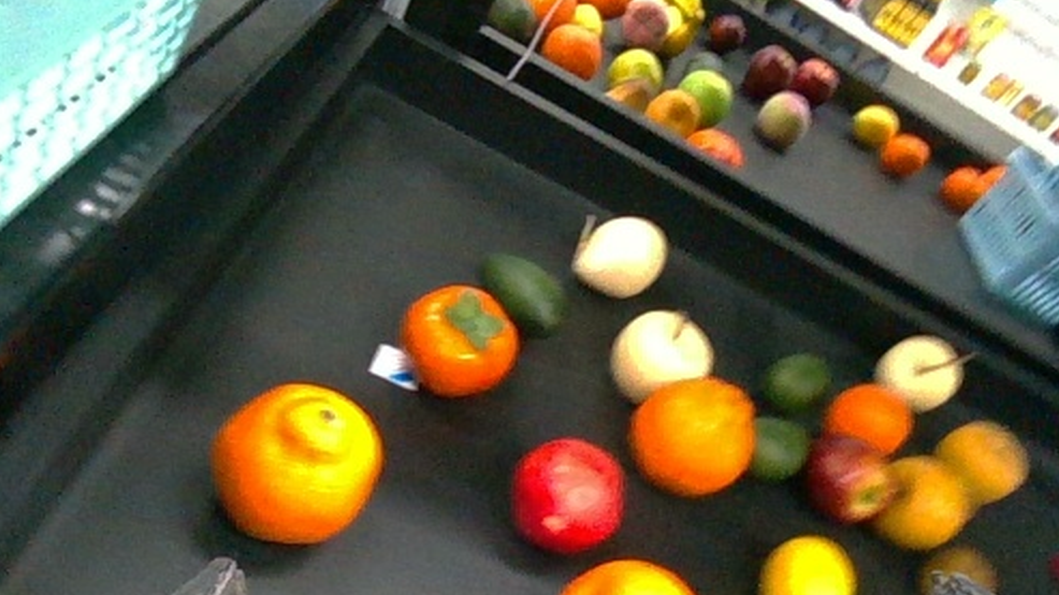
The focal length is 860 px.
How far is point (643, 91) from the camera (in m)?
1.08
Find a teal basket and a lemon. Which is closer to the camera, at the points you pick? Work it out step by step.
Teal basket: at (1047, 243), depth ≈ 135.0 cm
Lemon: at (806, 587), depth ≈ 65.3 cm
Depths: 65.3 < 135.0
Closer: lemon
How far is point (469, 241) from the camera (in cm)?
81.8
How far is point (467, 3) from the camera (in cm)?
89.6
